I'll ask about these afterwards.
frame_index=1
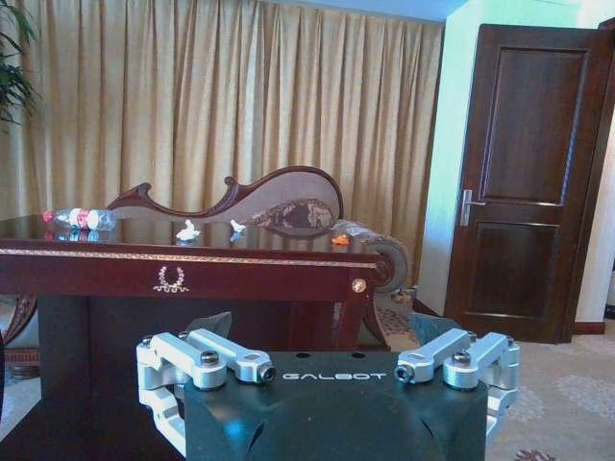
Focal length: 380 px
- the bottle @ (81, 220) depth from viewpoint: 114 cm.
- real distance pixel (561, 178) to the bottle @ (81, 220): 268 cm.
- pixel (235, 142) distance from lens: 311 cm.
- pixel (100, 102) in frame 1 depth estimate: 290 cm.
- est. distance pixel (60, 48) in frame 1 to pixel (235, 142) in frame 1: 145 cm.
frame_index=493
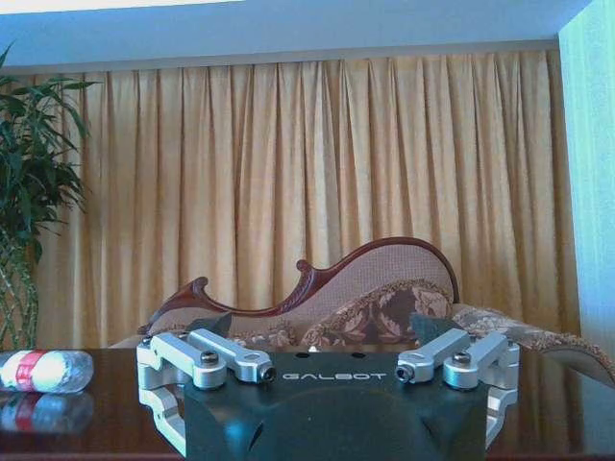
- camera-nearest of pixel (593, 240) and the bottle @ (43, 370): The bottle @ (43, 370).
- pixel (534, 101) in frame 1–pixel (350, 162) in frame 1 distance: 141 cm.
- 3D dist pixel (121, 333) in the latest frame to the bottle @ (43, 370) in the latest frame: 222 cm.
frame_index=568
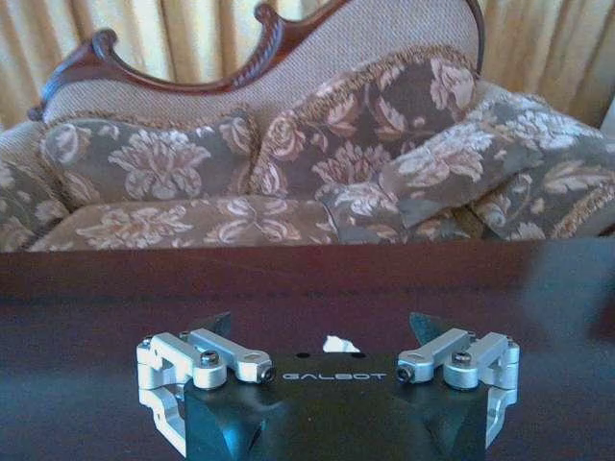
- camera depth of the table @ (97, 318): 30 cm.
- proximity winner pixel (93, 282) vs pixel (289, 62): Pixel (93, 282).
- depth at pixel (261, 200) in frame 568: 126 cm.
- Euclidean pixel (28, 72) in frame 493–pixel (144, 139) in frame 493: 93 cm.
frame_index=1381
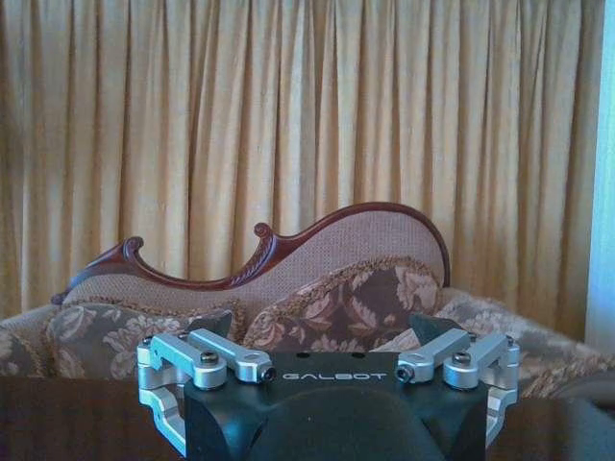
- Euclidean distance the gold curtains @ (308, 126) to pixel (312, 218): 52 cm.
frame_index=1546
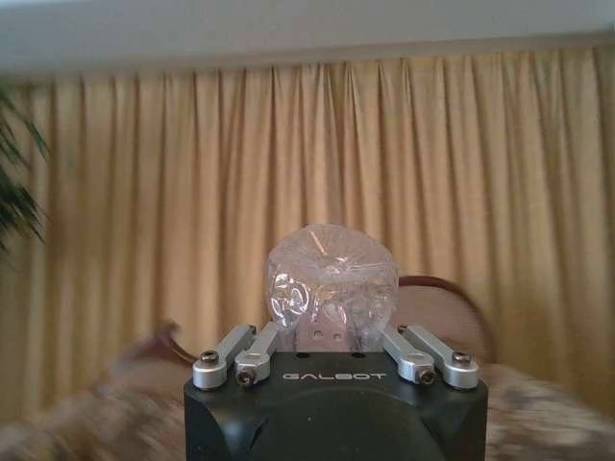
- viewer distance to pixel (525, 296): 211 cm.
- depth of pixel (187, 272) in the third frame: 35 cm.
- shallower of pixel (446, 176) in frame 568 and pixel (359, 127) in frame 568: Pixel (446, 176) in frame 568.
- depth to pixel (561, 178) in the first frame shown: 240 cm.
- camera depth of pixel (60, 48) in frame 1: 279 cm.
